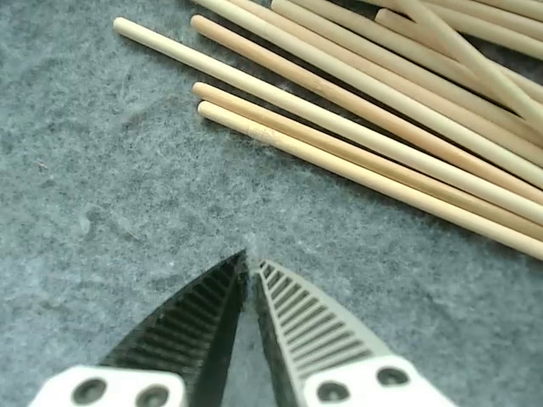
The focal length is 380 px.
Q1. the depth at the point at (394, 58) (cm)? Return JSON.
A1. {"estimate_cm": 13.5}

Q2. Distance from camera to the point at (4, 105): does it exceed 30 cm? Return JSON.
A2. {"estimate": false}

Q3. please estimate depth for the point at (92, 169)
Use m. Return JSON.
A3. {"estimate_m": 0.144}

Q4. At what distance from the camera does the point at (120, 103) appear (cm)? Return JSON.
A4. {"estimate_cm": 14.6}

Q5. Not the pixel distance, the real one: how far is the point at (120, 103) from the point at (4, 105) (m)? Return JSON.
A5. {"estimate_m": 0.048}

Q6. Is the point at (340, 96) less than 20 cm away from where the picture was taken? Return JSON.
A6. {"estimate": true}

